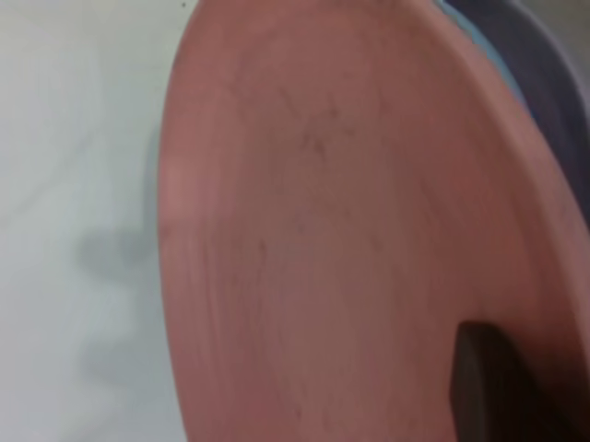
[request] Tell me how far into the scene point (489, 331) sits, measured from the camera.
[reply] Roughly 11.8 cm.
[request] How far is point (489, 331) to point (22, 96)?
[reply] Roughly 31.1 cm.
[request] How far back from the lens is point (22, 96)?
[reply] Roughly 33.5 cm.
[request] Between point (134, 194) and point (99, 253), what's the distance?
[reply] Roughly 4.3 cm.
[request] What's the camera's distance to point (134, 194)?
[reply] Roughly 35.7 cm.
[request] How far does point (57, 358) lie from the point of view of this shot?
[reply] Roughly 34.1 cm.
